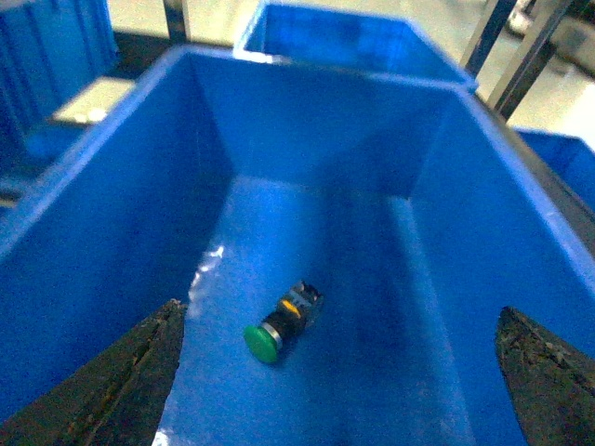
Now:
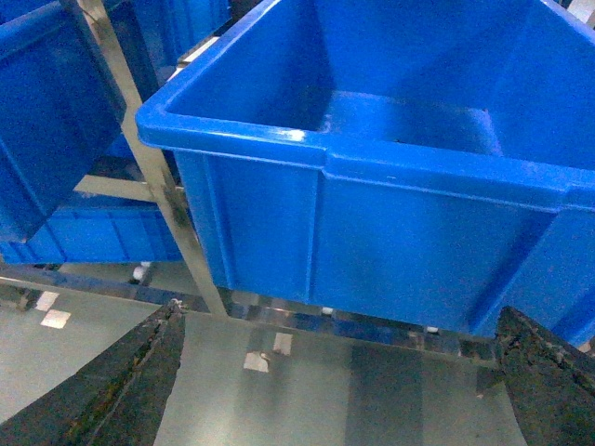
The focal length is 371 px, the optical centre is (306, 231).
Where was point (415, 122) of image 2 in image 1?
[328, 221]
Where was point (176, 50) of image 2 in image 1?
[31, 117]
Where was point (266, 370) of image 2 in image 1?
out of view
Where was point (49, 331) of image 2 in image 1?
out of view
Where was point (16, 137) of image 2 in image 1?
out of view
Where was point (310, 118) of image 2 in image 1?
[199, 223]
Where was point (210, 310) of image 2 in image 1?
hidden
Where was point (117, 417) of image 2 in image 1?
on the gripper
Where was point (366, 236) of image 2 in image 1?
out of view
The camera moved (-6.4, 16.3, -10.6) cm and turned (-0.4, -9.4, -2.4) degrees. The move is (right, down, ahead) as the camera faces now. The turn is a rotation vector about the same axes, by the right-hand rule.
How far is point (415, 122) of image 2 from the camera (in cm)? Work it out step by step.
In image 1: (328, 221)
Lens distortion: small
Without the rotation = (328, 221) rotated by (0.4, 9.4, 2.4) degrees = (391, 220)
Parallax in y = 220 - 122 = 98 px
Pixels from centre = 220 - 231 = -11 px
Depth = (focal length * move down - pixels from centre * move ahead) / parallax = (371 * 16.3 - (-11) * (-10.6)) / 98 = (6047.3 - 116.6) / 98 = 5930.7 / 98 = 60.5 cm
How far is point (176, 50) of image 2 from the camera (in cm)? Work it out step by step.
In image 1: (31, 117)
Lens distortion: small
Without the rotation = (31, 117) rotated by (0.4, 9.4, 2.4) degrees = (120, 116)
Parallax in y = 116 - 50 = 66 px
Pixels from centre = 116 - 231 = -115 px
Depth = (focal length * move down - pixels from centre * move ahead) / parallax = (371 * 16.3 - (-115) * (-10.6)) / 66 = (6047.3 - 1219) / 66 = 4828.3 / 66 = 73.2 cm
